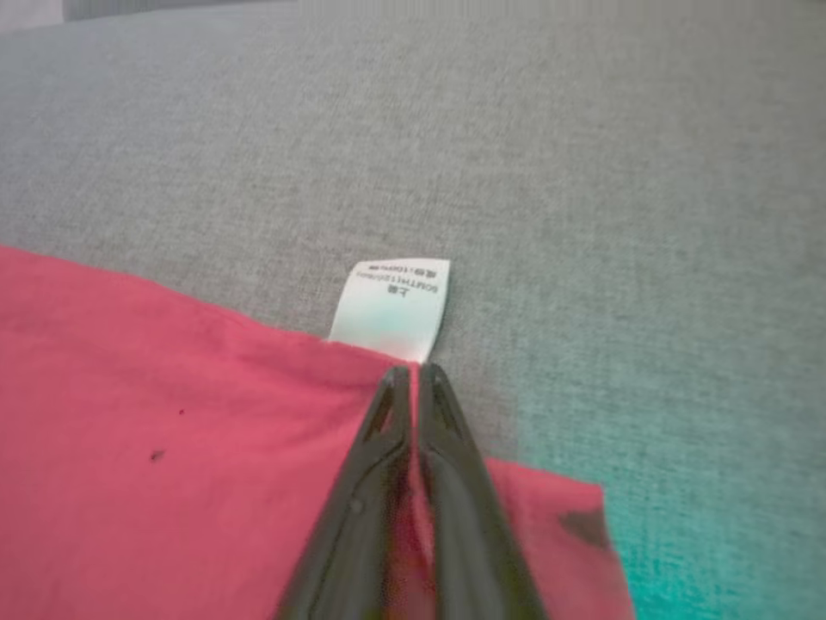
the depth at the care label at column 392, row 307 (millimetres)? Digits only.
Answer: 111
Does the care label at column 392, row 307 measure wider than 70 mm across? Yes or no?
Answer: No
